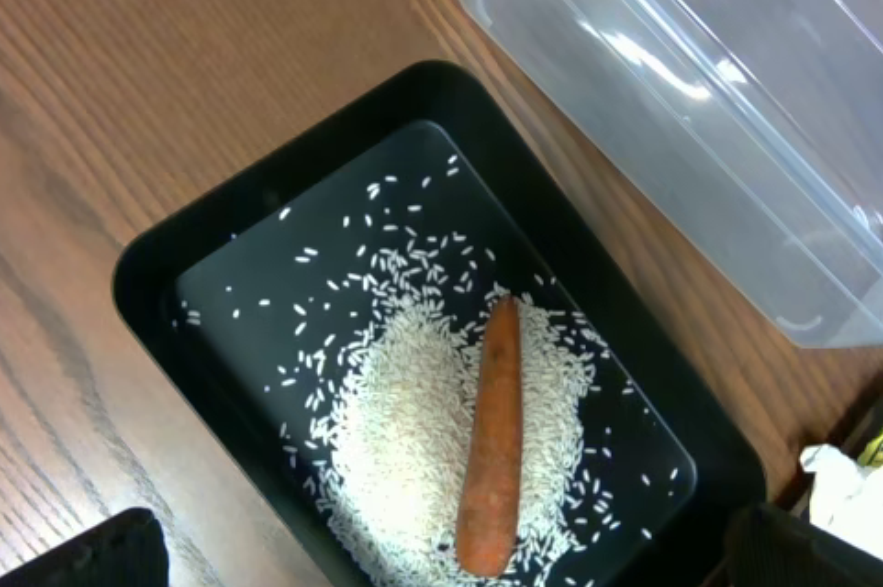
Q1. Find a small orange carrot and give the pixel.
A1. (489, 437)

Q2. In this wrist-cam shot, is the shallow black tray near (155, 272) on the left or the right side of the fingers? Reply in plain English.
A2. To bring the tool in line with the shallow black tray near (155, 272), nudge it left.

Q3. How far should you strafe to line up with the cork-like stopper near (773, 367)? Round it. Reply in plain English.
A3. The camera can't see the cork-like stopper from here.

